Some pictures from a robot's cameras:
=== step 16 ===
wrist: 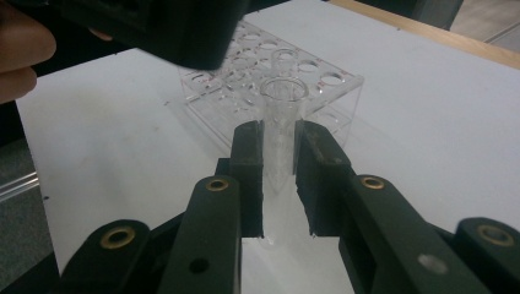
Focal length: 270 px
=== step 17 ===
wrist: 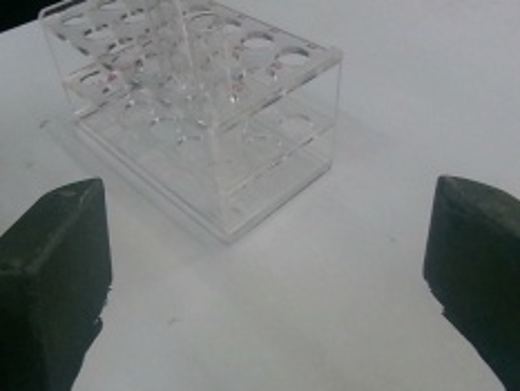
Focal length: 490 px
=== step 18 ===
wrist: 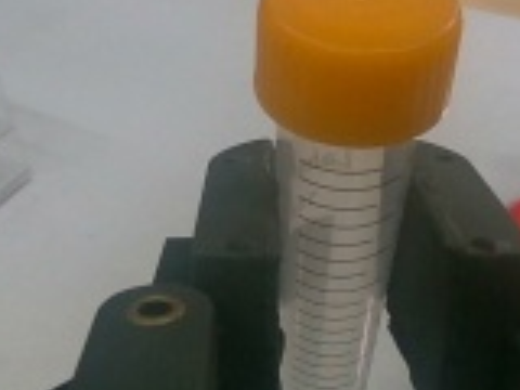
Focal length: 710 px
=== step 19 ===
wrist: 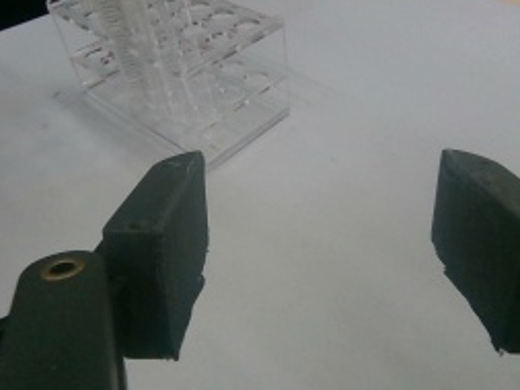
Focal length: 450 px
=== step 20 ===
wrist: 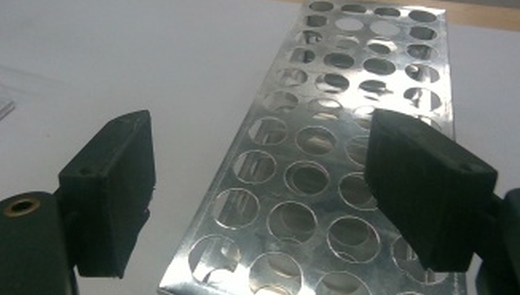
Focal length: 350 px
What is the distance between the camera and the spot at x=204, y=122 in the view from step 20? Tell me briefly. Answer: Maybe 28.2 cm.
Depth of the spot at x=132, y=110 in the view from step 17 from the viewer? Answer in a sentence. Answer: It's about 27.2 cm away.
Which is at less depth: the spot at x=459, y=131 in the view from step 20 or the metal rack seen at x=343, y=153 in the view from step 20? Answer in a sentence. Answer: The metal rack seen at x=343, y=153 in the view from step 20 is nearer.
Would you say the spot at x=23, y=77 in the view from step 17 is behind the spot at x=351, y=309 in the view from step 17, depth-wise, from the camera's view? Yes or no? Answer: Yes.
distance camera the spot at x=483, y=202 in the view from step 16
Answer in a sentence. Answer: The spot at x=483, y=202 in the view from step 16 sits about 19.9 cm away.
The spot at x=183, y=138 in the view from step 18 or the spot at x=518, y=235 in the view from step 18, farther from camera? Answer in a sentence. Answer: That's the spot at x=183, y=138 in the view from step 18.
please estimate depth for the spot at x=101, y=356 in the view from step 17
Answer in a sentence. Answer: The depth is 20.1 cm.
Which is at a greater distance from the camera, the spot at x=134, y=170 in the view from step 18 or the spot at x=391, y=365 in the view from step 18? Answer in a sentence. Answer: The spot at x=134, y=170 in the view from step 18, it's more distant.
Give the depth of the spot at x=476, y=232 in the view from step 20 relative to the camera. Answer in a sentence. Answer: The camera is 7.5 cm from the spot at x=476, y=232 in the view from step 20.
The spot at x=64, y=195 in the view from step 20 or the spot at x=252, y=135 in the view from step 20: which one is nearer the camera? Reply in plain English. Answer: The spot at x=64, y=195 in the view from step 20, I think.
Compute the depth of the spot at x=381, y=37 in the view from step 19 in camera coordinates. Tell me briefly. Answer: 38.8 cm, roughly.
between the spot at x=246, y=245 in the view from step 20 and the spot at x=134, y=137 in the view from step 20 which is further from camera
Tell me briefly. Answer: The spot at x=246, y=245 in the view from step 20.
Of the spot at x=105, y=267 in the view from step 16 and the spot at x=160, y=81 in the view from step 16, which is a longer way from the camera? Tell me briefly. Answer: the spot at x=160, y=81 in the view from step 16
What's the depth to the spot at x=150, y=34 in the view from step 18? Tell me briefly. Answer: Depth: 46.8 cm.
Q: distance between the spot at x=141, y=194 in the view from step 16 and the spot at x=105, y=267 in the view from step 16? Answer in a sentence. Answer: It's about 17.8 cm.
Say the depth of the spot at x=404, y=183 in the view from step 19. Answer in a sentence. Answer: That's 26.6 cm.
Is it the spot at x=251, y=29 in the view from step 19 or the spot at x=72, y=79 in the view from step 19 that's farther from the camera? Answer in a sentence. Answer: The farther one is the spot at x=72, y=79 in the view from step 19.
